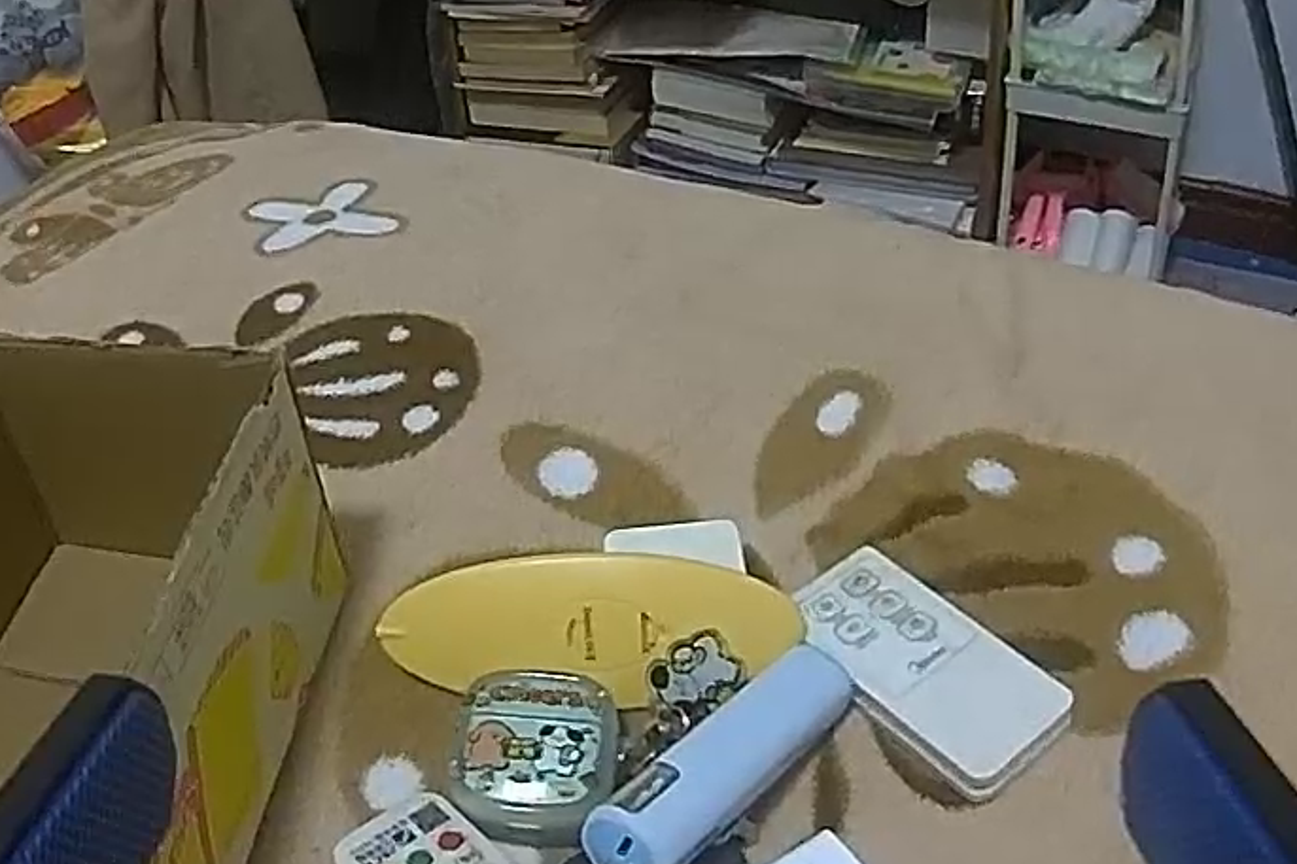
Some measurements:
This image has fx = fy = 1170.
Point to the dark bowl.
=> I can't find the dark bowl in this picture.
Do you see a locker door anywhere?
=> No
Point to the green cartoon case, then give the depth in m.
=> [534, 751], 0.352 metres
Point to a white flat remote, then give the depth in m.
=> [938, 700], 0.365 metres
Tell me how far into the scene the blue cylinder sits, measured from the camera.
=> 0.325 metres
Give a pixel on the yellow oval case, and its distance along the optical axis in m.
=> [575, 622], 0.391 metres
